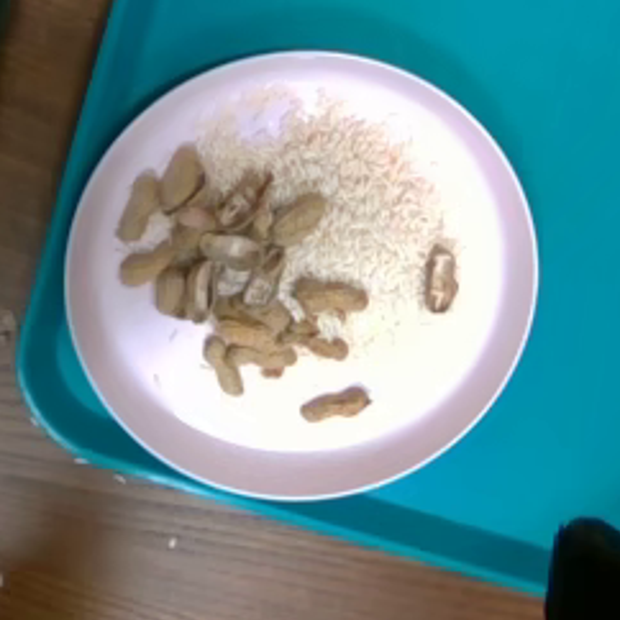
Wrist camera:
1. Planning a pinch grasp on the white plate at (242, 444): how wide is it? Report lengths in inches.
7.4
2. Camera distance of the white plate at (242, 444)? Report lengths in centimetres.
36.4
